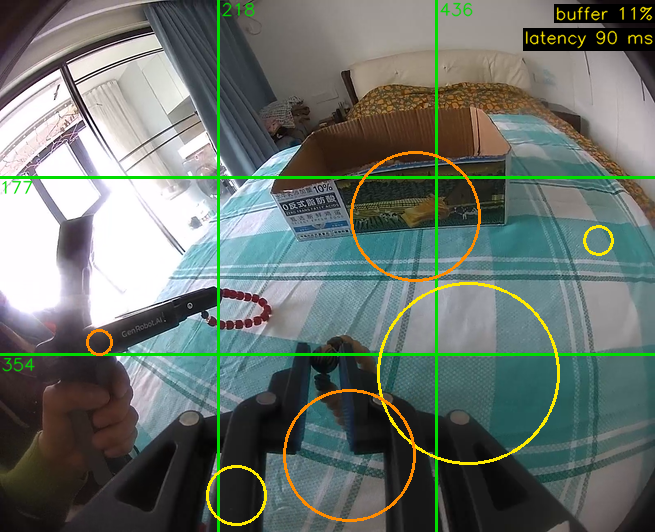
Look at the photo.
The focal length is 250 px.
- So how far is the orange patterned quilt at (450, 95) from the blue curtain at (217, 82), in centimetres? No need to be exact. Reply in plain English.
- The distance of the orange patterned quilt at (450, 95) from the blue curtain at (217, 82) is about 176 centimetres.
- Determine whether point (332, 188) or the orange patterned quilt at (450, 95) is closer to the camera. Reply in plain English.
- In the depth comparison of point (332, 188) and the orange patterned quilt at (450, 95), the closer one is point (332, 188).
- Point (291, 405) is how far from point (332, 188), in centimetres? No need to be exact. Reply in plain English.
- Measured point to point, point (332, 188) and point (291, 405) are 24 centimetres apart.
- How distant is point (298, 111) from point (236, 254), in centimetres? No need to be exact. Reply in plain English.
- The direct distance between point (236, 254) and point (298, 111) works out to 231 centimetres.
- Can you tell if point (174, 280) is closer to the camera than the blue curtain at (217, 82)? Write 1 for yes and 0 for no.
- 1
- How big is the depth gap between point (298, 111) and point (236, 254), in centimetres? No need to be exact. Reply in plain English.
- With point (236, 254) set to zero depth, point (298, 111) sits at 164 centimetres.
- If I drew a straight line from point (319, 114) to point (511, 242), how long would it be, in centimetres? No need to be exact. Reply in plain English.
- distance from point (319, 114) to point (511, 242) is roughly 263 centimetres
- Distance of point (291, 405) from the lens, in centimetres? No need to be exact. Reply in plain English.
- Point (291, 405) has a depth from the camera of 8 centimetres.
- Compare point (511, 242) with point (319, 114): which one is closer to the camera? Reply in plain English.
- Comparing point (511, 242) and point (319, 114), the smaller distance from the camera belongs to point (511, 242).
